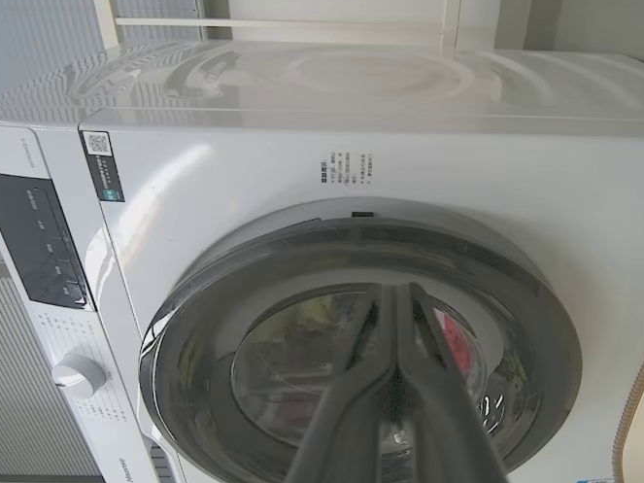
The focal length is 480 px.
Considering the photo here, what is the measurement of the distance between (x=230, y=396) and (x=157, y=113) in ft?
1.01

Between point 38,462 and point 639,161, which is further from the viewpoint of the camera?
point 38,462

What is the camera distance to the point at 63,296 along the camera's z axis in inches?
21.07

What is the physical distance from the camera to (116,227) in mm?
467

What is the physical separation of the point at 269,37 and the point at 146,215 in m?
0.70

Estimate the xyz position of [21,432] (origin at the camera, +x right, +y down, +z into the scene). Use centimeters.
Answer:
(-99.6, 64.0, 170.3)

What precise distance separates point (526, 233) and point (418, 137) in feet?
0.45

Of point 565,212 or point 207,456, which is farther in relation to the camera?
point 207,456

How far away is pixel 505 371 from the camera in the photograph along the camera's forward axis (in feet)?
1.57

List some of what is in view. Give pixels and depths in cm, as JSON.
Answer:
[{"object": "door", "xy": [537, 326], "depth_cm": 41.2}]

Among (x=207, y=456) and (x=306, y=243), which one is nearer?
(x=306, y=243)

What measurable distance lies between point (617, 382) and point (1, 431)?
1911 millimetres

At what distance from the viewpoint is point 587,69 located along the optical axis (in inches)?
21.51

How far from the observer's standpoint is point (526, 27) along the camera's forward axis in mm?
837

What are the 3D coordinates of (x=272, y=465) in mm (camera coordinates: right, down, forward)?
(-58, 278, 604)

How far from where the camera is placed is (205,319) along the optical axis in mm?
457

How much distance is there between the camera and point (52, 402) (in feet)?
5.29

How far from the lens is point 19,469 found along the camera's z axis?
182.1 cm
